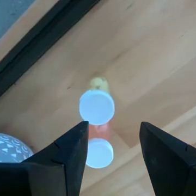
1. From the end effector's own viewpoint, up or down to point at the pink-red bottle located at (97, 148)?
Down.
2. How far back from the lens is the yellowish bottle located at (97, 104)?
125 mm.
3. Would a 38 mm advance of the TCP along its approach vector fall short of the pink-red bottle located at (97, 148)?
No.
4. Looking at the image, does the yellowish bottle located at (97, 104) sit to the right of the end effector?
No.
